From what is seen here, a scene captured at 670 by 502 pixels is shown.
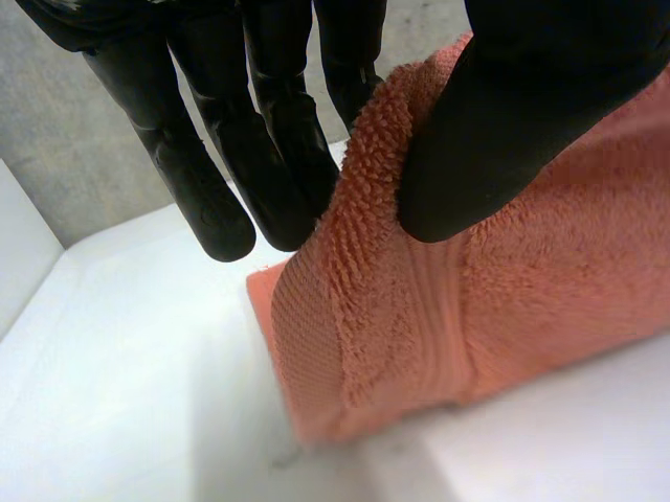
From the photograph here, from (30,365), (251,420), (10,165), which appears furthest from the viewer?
(10,165)

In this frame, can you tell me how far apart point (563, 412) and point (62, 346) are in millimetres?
425

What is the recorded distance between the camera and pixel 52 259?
59.7cm

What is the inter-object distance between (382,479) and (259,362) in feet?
0.432

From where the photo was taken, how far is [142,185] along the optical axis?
2.187 ft

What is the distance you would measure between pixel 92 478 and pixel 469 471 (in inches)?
9.06

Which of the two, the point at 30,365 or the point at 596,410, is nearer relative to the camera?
the point at 596,410

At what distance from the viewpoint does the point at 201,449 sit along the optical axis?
0.257 m

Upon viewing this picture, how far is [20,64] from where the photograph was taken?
558 millimetres

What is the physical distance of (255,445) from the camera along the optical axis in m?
0.252

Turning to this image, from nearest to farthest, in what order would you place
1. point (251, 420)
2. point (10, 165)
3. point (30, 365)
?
1. point (251, 420)
2. point (30, 365)
3. point (10, 165)

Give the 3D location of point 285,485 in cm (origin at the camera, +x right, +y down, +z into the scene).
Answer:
(-2.8, 13.0, 22.9)

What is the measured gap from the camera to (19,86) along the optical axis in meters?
0.567

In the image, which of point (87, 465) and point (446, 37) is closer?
point (87, 465)

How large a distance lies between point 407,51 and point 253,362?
0.623 metres

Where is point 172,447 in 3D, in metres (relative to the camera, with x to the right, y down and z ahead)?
(-0.106, 0.125, 0.264)

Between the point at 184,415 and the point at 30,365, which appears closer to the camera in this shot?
the point at 184,415

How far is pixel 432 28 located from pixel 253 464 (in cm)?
73.2

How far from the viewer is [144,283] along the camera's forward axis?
46.7 centimetres

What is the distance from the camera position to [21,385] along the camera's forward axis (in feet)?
1.173

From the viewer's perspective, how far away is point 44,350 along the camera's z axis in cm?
39.7

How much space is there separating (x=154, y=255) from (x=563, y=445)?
483mm

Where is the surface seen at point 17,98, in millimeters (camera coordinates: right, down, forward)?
(-448, -219, 572)
